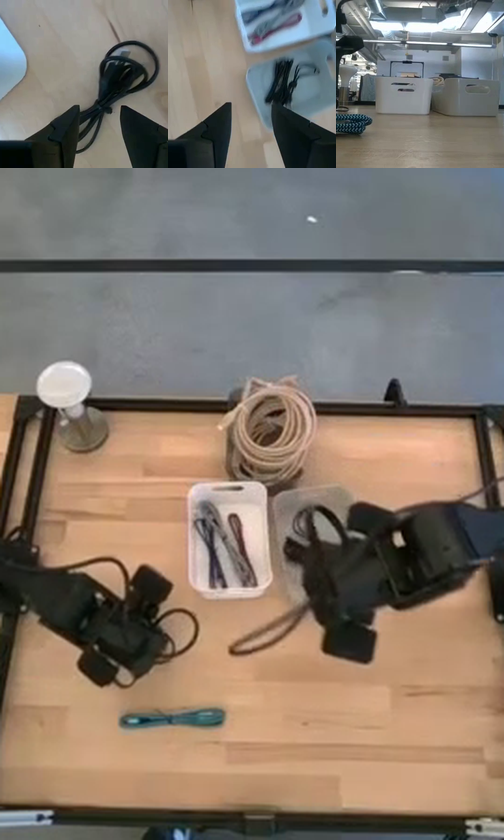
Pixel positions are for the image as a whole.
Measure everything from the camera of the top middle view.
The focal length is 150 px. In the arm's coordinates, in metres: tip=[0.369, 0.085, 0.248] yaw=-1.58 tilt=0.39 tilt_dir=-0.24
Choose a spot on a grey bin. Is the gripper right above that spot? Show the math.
Grey bin: at (309, 93)
Where the gripper would land: (232, 93)
Error right in the picture ≈ 0.196 m
Error up in the picture ≈ 0.000 m
Picture right, in the arm's axes = (cos(yaw), sin(yaw)) = (cos(-1.58), sin(-1.58)) = (-0.009, -1.000)
Picture up, in the arm's axes = (-sin(yaw), cos(yaw)) = (1.000, -0.009)
Move = error right × picture right + error up × picture up = 0.196 × (-0.009, -1.000) + 0.000 × (1.000, -0.009) = (-0.002, -0.196) m
Target = tip + move = (0.369, 0.085) + (-0.002, -0.196) = (0.367, -0.111) m
Length of the move = √((-0.002)² + (-0.196)²) = 0.196 m
Lined up (within 0.02 m)? 0.196 ≥ 0.02, so no
